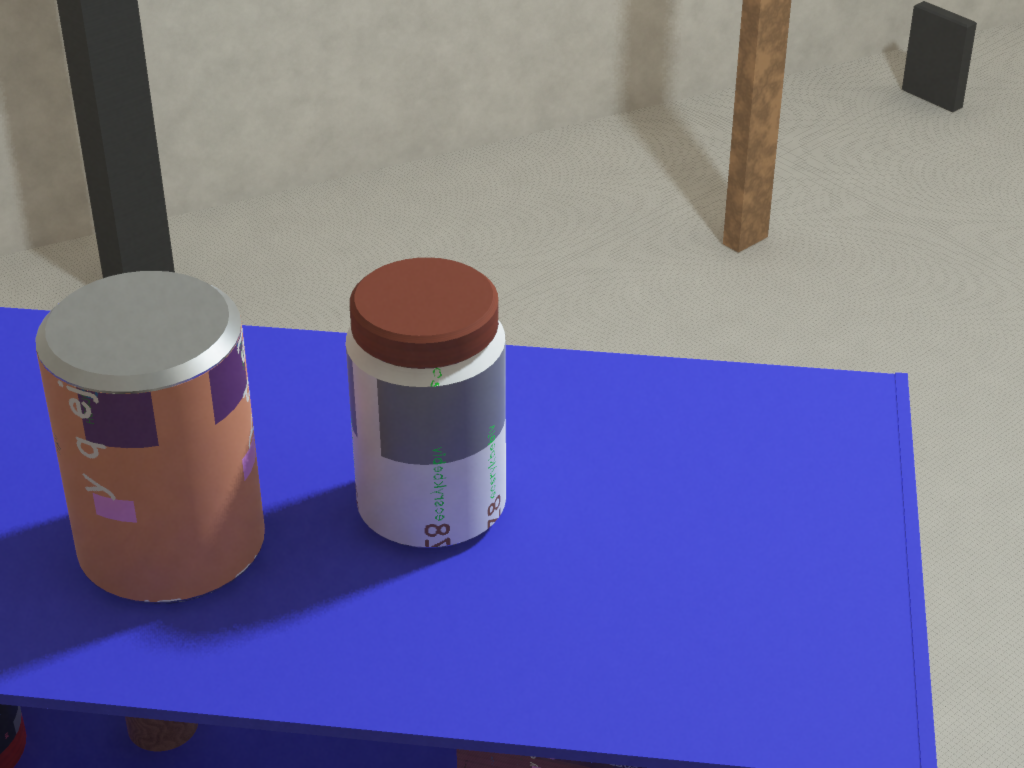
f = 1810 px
From where the camera stands, is the spot at pixel 96,554 or the spot at pixel 910,150 closer?
=> spot at pixel 96,554
If you stretched a string from the jar at pixel 427,401 straight to the spot at pixel 157,580, how long would it be (inches)?
=> 4.9
What's the range from the camera to the can at pixel 153,434 (inches)?
=> 25.3
